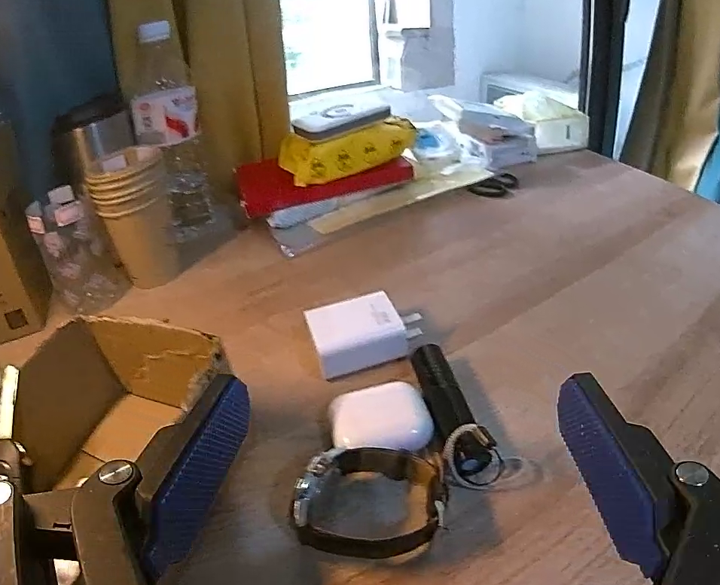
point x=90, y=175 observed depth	33.3 cm
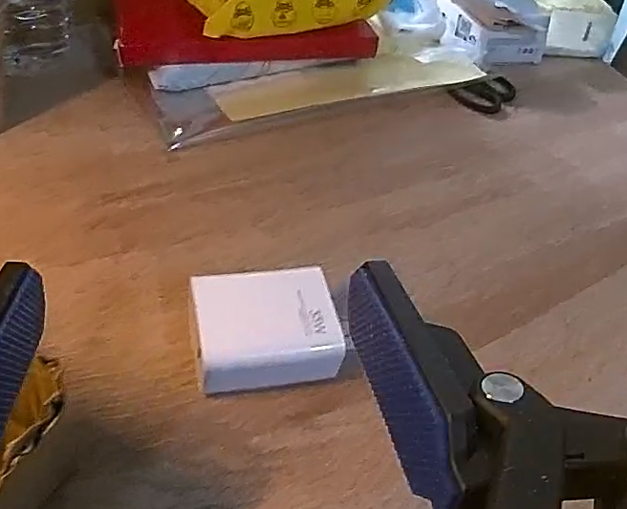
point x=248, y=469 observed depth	21.5 cm
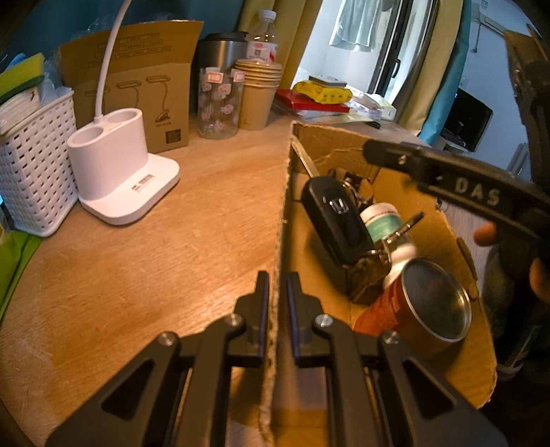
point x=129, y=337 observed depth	10.1 cm
